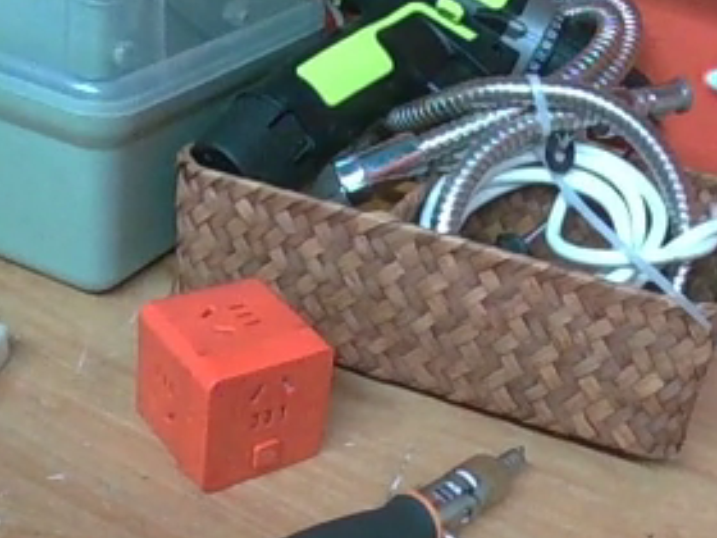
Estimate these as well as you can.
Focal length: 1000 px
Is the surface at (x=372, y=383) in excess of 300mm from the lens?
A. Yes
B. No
A. Yes

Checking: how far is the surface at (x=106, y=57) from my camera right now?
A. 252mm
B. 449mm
B. 449mm

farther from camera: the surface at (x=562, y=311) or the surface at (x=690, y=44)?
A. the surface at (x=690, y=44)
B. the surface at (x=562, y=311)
A. the surface at (x=690, y=44)

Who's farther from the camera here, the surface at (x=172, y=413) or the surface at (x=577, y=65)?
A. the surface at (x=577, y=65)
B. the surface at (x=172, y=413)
A. the surface at (x=577, y=65)

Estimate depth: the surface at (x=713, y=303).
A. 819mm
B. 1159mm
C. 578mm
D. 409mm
D. 409mm

